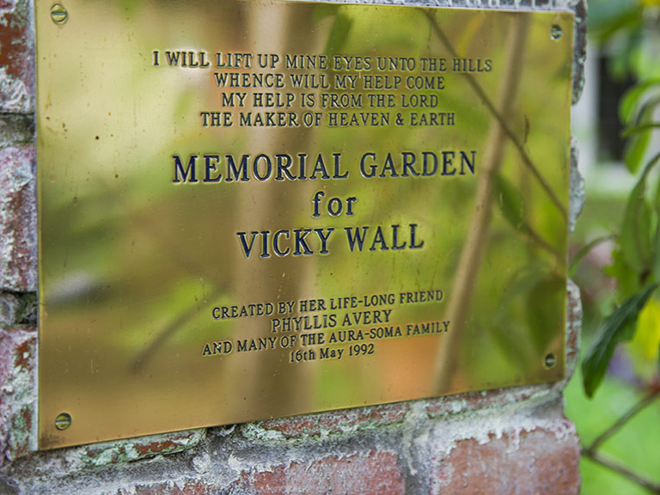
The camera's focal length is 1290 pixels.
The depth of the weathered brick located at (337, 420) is 66.3cm.
